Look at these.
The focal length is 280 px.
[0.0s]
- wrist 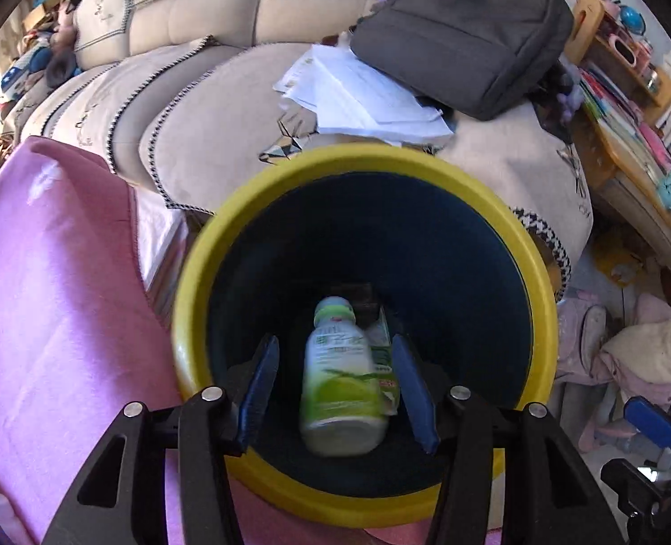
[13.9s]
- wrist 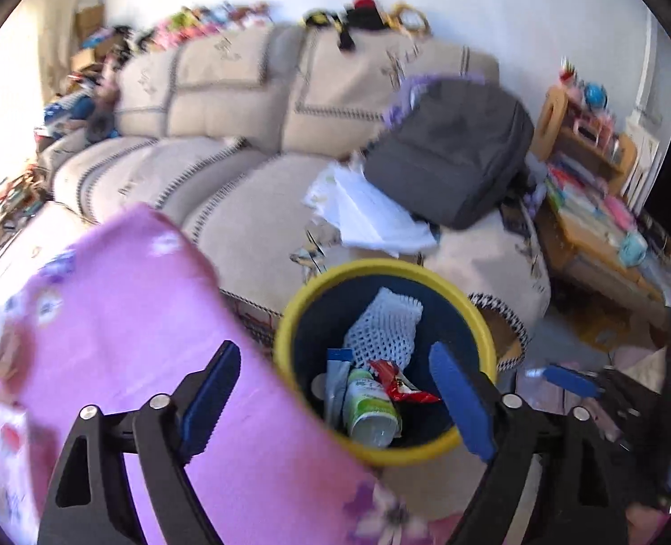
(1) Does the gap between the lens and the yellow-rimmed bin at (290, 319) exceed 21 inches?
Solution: No.
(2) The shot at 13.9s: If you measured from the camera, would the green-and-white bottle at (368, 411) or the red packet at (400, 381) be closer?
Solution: The green-and-white bottle.
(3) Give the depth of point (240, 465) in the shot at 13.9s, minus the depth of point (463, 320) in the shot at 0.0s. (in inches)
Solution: -2.7 inches.
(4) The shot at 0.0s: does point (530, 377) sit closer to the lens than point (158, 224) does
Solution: Yes.
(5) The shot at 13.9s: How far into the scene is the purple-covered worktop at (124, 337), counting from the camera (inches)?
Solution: Approx. 7.3 inches.
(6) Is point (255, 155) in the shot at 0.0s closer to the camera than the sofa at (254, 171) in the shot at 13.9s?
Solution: Yes.
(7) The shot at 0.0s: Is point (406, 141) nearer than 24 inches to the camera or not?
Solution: Yes.
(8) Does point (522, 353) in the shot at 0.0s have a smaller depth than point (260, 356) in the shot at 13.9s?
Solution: Yes.
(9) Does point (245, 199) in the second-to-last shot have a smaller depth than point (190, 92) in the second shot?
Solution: Yes.
